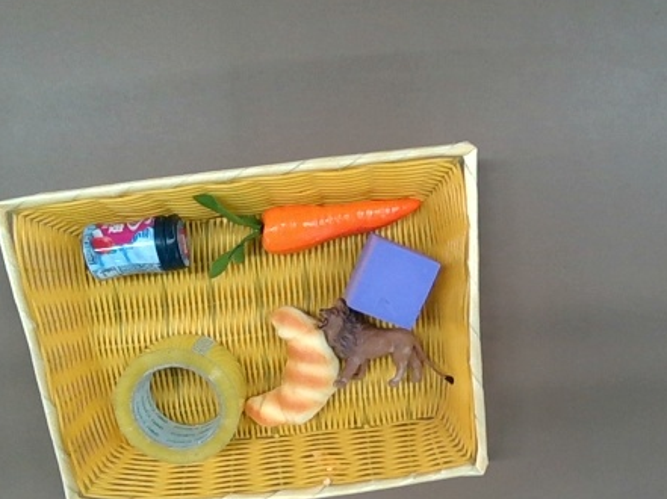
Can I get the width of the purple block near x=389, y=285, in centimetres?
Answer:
I'd say 6.4 centimetres.
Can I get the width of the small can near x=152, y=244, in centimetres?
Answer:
I'd say 4.2 centimetres.
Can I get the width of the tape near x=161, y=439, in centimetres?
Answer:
I'd say 11.9 centimetres.
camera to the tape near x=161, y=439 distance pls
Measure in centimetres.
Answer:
Roughly 53.8 centimetres.
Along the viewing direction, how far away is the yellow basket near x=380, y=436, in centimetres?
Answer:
Looks like 57.4 centimetres.
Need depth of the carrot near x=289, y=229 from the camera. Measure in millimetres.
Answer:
I'd say 504 millimetres.
